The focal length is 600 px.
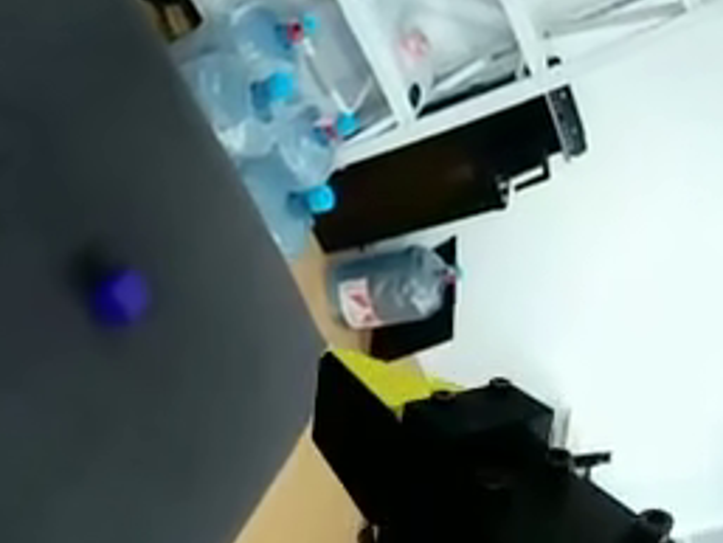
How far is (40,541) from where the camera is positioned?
350 millimetres

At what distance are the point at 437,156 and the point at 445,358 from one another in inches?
46.17

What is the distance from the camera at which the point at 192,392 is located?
0.501 m

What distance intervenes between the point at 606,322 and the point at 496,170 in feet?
3.266

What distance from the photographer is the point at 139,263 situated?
46.3cm

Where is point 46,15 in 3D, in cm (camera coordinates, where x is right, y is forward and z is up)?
(-24.9, 40.1, 20.9)

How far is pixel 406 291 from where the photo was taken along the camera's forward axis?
196.5 centimetres

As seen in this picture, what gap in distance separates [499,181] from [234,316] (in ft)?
4.540

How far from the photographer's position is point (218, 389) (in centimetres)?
52.8

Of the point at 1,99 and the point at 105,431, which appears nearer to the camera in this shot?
the point at 1,99

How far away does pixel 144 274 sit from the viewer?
1.529 ft

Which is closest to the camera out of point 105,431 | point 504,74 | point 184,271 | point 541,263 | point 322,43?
point 105,431

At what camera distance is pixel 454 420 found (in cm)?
8.9

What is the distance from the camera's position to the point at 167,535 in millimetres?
456

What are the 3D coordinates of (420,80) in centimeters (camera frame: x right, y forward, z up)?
(19.1, 167.2, 53.3)

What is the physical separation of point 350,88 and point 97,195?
1.303 m

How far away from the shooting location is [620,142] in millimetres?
1993

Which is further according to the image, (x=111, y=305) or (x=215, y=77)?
(x=215, y=77)

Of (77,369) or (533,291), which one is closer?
(77,369)

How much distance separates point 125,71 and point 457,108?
3.924 feet

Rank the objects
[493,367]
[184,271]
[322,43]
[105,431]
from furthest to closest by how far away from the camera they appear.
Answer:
1. [493,367]
2. [322,43]
3. [184,271]
4. [105,431]

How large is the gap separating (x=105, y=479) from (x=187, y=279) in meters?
0.190

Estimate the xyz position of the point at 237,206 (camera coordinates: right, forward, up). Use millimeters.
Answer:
(-124, 585, 65)
